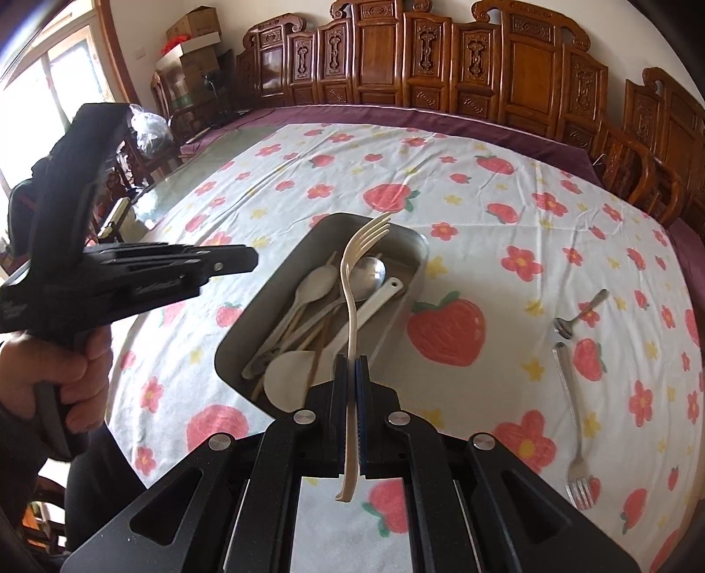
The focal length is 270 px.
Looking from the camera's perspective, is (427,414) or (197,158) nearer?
(427,414)

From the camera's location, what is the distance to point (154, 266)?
0.102m

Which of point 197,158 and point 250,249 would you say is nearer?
point 250,249

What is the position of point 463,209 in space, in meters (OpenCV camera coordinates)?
(0.160, -0.125, 0.349)

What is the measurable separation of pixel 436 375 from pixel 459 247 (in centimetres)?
16.2

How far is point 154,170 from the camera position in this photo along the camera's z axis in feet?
4.051

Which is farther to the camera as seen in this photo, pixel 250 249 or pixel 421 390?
pixel 421 390

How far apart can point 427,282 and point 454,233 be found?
0.089 meters

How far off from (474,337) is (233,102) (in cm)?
203.3

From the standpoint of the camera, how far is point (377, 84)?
0.995m

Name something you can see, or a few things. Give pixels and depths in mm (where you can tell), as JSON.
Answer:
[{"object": "grey metal tray", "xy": [247, 322], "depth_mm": 230}, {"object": "small metal spoon", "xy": [581, 311], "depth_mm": 231}, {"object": "metal fork", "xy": [578, 469]}, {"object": "cream plastic fork", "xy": [352, 323]}]

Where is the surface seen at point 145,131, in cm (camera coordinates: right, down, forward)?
(-131.1, -106.1, 110.6)

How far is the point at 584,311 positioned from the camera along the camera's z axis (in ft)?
0.753

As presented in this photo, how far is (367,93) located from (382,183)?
3.396 ft

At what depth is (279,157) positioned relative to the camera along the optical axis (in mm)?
533

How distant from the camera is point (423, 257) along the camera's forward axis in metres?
0.253

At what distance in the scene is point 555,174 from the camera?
396 millimetres

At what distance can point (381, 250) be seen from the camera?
0.983 ft
